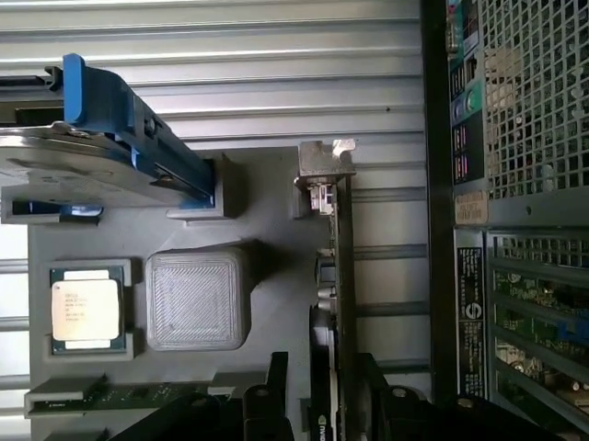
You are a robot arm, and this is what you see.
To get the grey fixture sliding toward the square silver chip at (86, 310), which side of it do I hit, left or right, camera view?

right

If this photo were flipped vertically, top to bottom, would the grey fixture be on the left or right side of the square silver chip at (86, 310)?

right

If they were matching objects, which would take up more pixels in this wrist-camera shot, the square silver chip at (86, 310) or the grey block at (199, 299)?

the grey block

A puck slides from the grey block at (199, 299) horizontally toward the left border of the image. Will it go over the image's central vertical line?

no

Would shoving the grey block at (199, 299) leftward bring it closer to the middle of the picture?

no

